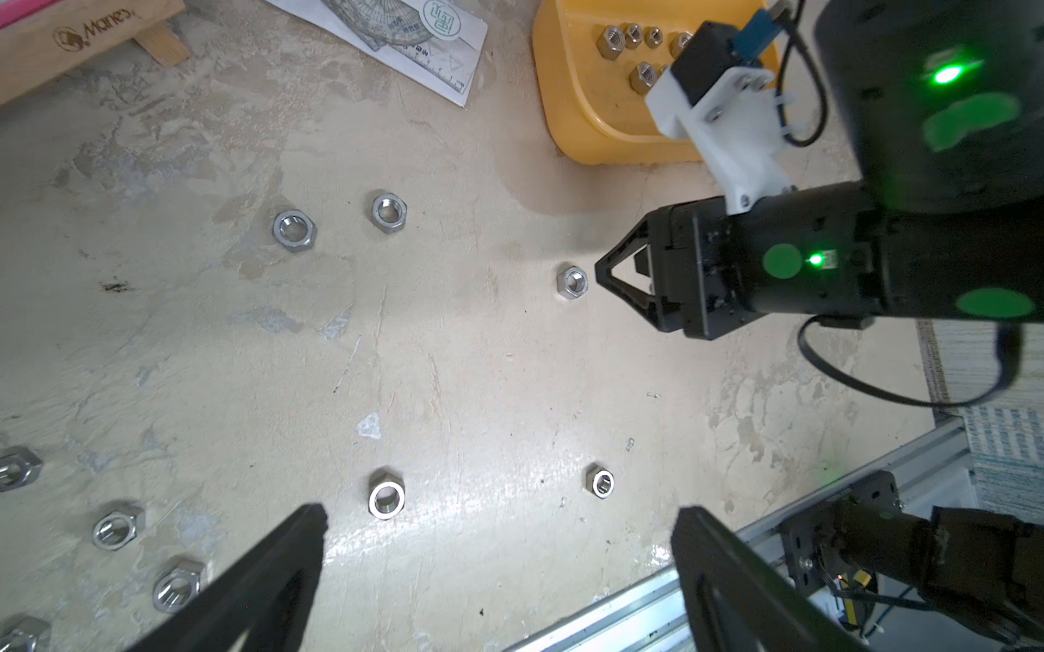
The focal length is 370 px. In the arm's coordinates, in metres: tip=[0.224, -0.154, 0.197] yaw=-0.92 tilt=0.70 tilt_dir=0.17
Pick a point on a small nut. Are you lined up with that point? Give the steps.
Small nut: pixel (179, 585)
Where the gripper would land if lowered straight down: (415, 426)
Offset right in the image ≈ -0.130 m
Offset up in the image ≈ -0.078 m
Image right, in the arm's axes = (cos(yaw), sin(yaw)) = (cos(-0.92), sin(-0.92)) = (0.606, -0.796)
Image up, in the arm's axes = (-sin(yaw), cos(yaw)) = (0.796, 0.606)
Move = offset right × image right + offset up × image up = -0.130 × (0.606, -0.796) + (-0.078) × (0.796, 0.606) = (-0.141, 0.056) m
Goal = tip + move = (0.224, -0.154) + (-0.141, 0.056) = (0.083, -0.098) m
Length of the move = √((-0.141)² + 0.056²) = 0.152 m
Lined up (within 0.02 m)? 0.152 ≥ 0.02, so no
